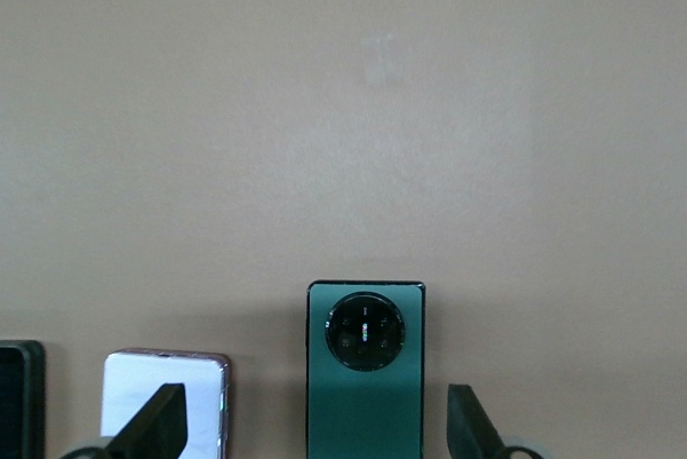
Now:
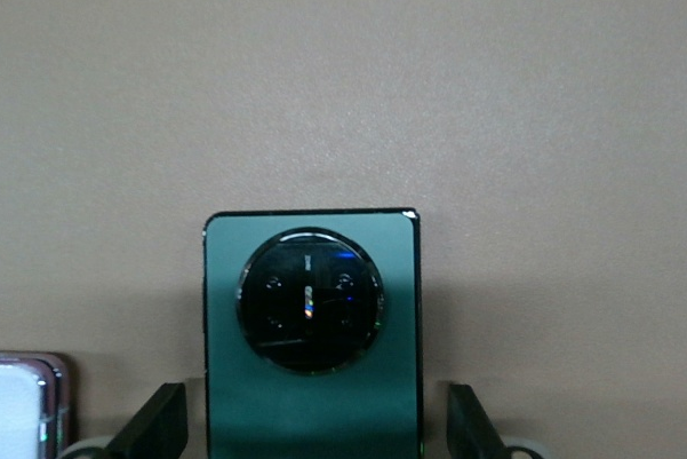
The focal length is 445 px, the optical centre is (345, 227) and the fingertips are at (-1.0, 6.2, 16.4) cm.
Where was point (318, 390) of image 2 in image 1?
[367, 376]
